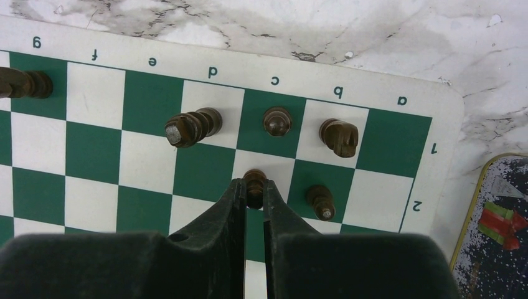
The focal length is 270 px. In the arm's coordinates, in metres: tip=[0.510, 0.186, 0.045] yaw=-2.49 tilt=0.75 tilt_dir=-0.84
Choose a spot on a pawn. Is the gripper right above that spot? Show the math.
Pawn: pixel (28, 83)
Where the gripper would land: (259, 176)
Offset right in the image ≈ -0.131 m
Offset up in the image ≈ 0.057 m
Image right, in the arm's axes = (cos(yaw), sin(yaw)) = (cos(-2.49), sin(-2.49)) = (-0.795, -0.606)
Image up, in the arm's axes = (-sin(yaw), cos(yaw)) = (0.606, -0.795)
Move = offset right × image right + offset up × image up = -0.131 × (-0.795, -0.606) + 0.057 × (0.606, -0.795) = (0.139, 0.034) m
Target = tip + move = (0.510, 0.186) + (0.139, 0.034) = (0.649, 0.220) m
Distance to move = √(0.139² + 0.034²) = 0.143 m
Lined up (within 0.02 m)? 0.143 ≥ 0.02, so no
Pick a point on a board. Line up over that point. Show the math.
Board: pixel (96, 174)
Where the gripper would land: (259, 176)
Offset right in the image ≈ -0.109 m
Offset up in the image ≈ 0.000 m
Image right, in the arm's axes = (cos(yaw), sin(yaw)) = (cos(-2.49), sin(-2.49)) = (-0.795, -0.606)
Image up, in the arm's axes = (-sin(yaw), cos(yaw)) = (0.606, -0.795)
Move = offset right × image right + offset up × image up = -0.109 × (-0.795, -0.606) + 0.000 × (0.606, -0.795) = (0.087, 0.066) m
Target = tip + move = (0.510, 0.186) + (0.087, 0.066) = (0.597, 0.252) m
Distance to move = √(0.087² + 0.066²) = 0.109 m
Lined up to begin with (within 0.02 m)? 0.109 ≥ 0.02, so no
